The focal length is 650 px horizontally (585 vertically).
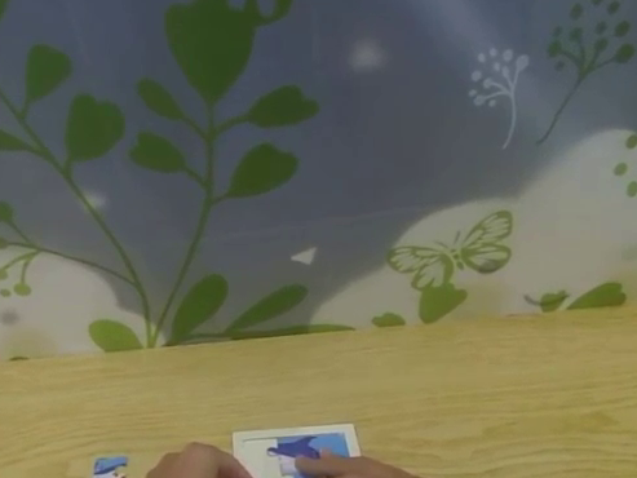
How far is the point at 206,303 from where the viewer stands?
2.117ft

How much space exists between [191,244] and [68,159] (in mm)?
141

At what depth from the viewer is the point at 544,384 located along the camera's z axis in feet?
2.06

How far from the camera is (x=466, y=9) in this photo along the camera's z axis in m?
0.52

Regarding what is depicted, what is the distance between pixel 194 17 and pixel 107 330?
0.35m

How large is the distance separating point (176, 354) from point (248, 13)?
374 mm

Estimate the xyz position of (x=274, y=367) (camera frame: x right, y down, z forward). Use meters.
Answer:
(-0.043, 0.143, 0.648)

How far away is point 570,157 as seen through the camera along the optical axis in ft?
2.04

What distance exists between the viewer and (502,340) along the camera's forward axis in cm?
67.7

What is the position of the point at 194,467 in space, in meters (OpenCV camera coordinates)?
(-0.088, 0.184, 0.450)

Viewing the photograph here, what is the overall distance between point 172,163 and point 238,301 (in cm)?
18.1

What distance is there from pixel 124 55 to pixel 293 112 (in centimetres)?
13.9

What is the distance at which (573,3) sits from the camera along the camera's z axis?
54.2 centimetres

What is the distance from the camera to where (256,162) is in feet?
1.82

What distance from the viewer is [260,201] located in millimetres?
584

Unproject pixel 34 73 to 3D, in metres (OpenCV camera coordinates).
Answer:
(-0.213, -0.140, 0.474)

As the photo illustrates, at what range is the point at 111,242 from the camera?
22.84 inches
